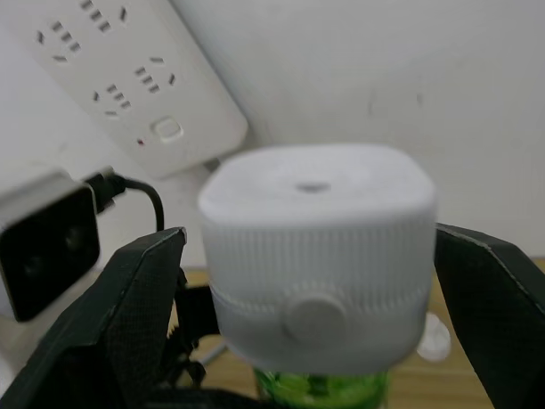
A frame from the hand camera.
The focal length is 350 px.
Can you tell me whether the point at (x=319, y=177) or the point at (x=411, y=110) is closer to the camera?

the point at (x=319, y=177)

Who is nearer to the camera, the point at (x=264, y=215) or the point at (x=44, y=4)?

the point at (x=264, y=215)

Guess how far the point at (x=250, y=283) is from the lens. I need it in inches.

3.0 inches

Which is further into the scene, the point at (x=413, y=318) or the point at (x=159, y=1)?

the point at (x=159, y=1)

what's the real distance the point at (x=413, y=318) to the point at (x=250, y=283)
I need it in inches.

1.5 inches

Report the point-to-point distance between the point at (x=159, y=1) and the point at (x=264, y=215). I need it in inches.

6.8 inches

